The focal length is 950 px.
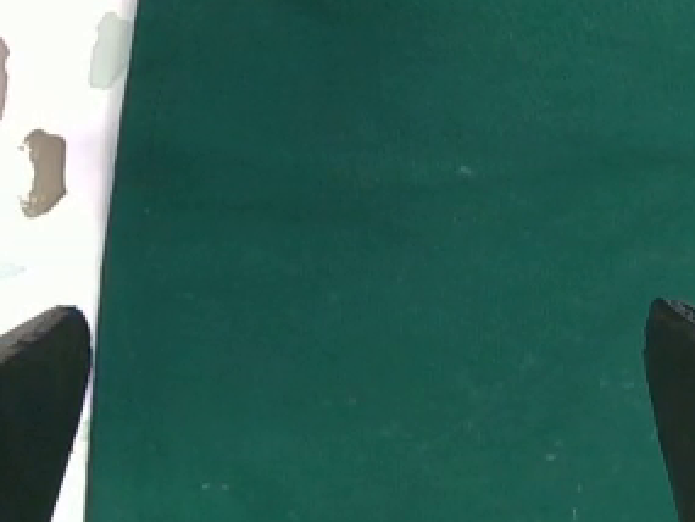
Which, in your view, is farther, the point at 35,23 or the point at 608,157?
the point at 608,157

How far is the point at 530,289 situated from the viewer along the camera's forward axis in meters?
0.25

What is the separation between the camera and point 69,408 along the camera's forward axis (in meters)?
0.14

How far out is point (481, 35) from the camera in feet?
0.73

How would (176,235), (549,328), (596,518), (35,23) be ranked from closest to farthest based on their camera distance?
(35,23), (176,235), (549,328), (596,518)

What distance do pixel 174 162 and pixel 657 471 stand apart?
0.17 meters

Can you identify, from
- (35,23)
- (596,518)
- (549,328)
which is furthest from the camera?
(596,518)

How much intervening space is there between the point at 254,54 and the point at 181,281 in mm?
57

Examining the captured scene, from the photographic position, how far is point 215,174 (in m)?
0.22

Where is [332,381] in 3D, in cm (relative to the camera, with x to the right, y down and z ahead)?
(-0.3, 3.0, 24.9)

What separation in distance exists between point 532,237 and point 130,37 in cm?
11.0

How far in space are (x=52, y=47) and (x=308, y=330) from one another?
91 mm

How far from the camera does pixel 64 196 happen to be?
0.728 ft

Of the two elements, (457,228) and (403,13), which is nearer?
(403,13)

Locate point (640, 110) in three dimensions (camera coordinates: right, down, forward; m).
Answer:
(0.075, -0.038, 0.236)

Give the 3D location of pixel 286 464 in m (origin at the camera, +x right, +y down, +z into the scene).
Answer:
(-0.015, 0.052, 0.255)

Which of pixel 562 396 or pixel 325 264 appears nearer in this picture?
pixel 325 264

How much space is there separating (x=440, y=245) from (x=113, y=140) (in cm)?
8.3

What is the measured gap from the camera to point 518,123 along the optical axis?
0.23 meters

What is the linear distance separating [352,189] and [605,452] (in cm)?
11.0

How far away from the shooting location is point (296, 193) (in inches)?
9.01

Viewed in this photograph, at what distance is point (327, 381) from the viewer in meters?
0.25

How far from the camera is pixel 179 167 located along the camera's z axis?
0.22 m
